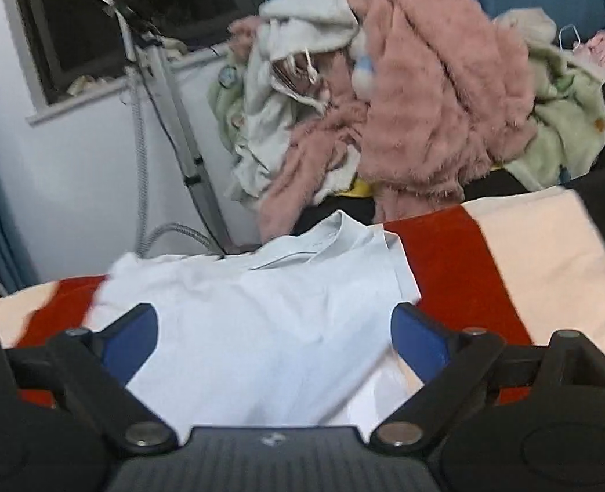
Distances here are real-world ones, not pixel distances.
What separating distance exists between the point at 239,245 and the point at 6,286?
3.389 ft

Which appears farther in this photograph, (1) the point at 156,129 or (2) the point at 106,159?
(2) the point at 106,159

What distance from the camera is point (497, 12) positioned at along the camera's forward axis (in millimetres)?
1259

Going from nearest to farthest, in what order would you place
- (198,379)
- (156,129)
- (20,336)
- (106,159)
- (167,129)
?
(198,379), (20,336), (167,129), (156,129), (106,159)

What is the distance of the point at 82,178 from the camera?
1493 mm

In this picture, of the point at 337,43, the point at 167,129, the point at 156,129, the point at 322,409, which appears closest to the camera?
the point at 322,409

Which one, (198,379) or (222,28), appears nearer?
(198,379)

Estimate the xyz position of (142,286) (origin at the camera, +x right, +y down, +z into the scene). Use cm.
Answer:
(-15.8, 4.2, 40.8)

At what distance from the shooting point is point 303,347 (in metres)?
0.313

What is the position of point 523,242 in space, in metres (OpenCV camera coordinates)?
(0.206, 0.001, 0.366)

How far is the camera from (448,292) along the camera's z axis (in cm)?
34.5

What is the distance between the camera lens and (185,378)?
315 millimetres

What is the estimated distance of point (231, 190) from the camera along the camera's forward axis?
3.663 feet

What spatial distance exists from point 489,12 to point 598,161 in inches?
28.54

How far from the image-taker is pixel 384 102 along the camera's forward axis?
825 mm

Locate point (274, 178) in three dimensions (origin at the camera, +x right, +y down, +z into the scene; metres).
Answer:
(-0.067, -0.160, 1.020)

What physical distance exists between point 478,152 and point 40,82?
1555 mm

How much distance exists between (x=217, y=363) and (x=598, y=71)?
3.820 ft

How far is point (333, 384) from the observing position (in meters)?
0.276

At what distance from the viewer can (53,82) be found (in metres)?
1.407

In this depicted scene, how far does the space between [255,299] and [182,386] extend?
0.325ft

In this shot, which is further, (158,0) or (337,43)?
(158,0)

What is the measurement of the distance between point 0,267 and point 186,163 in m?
1.010
